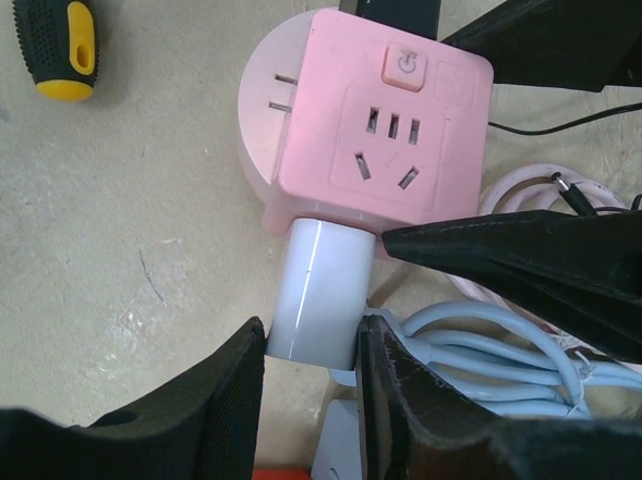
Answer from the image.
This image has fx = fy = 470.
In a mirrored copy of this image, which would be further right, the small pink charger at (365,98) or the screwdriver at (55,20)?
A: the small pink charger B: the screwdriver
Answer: B
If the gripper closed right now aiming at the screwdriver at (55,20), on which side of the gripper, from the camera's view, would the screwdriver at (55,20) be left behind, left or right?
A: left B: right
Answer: A
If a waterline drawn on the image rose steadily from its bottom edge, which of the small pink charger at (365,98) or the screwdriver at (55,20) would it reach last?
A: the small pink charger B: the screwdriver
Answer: B
